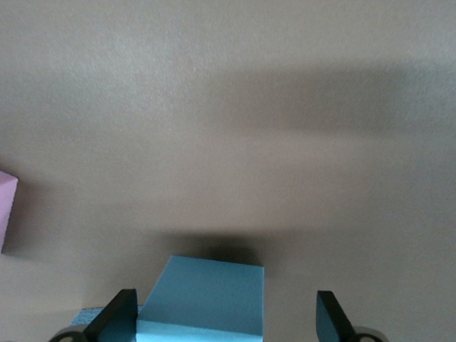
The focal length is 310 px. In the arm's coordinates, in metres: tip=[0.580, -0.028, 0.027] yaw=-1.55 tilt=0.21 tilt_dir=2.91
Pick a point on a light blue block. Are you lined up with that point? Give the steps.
Light blue block: at (200, 321)
Where the gripper would land: (226, 308)
Gap right in the picture ≈ -0.010 m
Gap up in the picture ≈ 0.008 m (measured in the arm's xy plane; from this camera angle, the point appears below the landing spot)
Picture right, in the arm's axes = (cos(yaw), sin(yaw)) = (cos(-1.55), sin(-1.55)) = (0.021, -1.000)
Picture up, in the arm's axes = (-sin(yaw), cos(yaw)) = (1.000, 0.021)
Move = gap right × picture right + gap up × picture up = -0.010 × (0.021, -1.000) + 0.008 × (1.000, 0.021) = (0.008, 0.010) m
Goal = tip + move = (0.580, -0.028) + (0.008, 0.010) = (0.588, -0.018) m
Length of the move = √(0.008² + 0.010²) = 0.013 m
Lined up (within 0.02 m)? 0.013 < 0.02, so yes
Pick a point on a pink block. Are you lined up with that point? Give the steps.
Pink block: at (4, 183)
Where the gripper would land: (226, 308)
Gap right in the picture ≈ -0.129 m
Gap up in the picture ≈ 0.065 m
Picture right, in the arm's axes = (cos(yaw), sin(yaw)) = (cos(-1.55), sin(-1.55)) = (0.021, -1.000)
Picture up, in the arm's axes = (-sin(yaw), cos(yaw)) = (1.000, 0.021)
Move = gap right × picture right + gap up × picture up = -0.129 × (0.021, -1.000) + 0.065 × (1.000, 0.021) = (0.062, 0.130) m
Goal = tip + move = (0.580, -0.028) + (0.062, 0.130) = (0.642, 0.102) m
Length of the move = √(0.062² + 0.130²) = 0.144 m
Lined up (within 0.02 m)? 0.144 ≥ 0.02, so no
